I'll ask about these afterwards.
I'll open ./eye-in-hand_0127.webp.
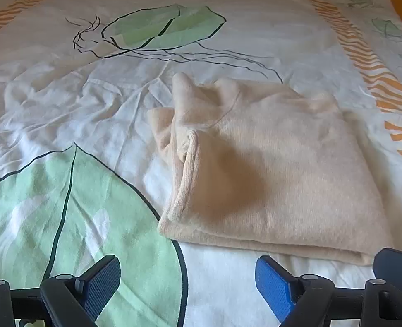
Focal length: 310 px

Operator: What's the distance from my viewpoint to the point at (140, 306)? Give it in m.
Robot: About 0.176 m
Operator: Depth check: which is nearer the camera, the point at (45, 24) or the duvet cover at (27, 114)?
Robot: The duvet cover at (27, 114)
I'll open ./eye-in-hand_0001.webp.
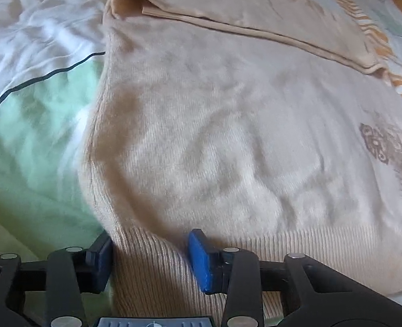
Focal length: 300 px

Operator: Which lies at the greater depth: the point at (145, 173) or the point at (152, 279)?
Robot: The point at (145, 173)
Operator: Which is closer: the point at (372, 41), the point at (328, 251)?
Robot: The point at (328, 251)
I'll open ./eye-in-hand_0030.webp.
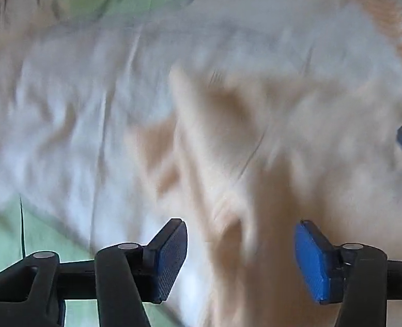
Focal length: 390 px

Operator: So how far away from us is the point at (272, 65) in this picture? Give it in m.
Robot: About 0.357 m
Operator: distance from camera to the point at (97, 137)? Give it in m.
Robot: About 0.261 m
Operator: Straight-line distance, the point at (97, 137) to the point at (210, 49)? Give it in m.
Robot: About 0.161 m
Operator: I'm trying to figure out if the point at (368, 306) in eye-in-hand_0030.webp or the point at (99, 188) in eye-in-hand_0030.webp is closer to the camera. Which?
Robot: The point at (368, 306) in eye-in-hand_0030.webp
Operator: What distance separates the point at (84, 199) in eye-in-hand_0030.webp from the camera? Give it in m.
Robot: About 0.220 m
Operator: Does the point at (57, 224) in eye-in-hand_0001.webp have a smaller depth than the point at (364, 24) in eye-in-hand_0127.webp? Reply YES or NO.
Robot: YES
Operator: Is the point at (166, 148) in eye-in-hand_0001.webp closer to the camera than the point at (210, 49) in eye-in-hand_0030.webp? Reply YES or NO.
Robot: YES
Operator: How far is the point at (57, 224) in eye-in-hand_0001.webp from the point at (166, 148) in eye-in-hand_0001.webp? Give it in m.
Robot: About 0.075 m
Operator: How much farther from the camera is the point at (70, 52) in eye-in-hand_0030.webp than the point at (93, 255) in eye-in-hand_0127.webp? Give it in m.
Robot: 0.138 m
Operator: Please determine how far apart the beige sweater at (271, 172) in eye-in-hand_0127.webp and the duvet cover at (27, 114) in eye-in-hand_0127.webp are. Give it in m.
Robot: About 0.279 m
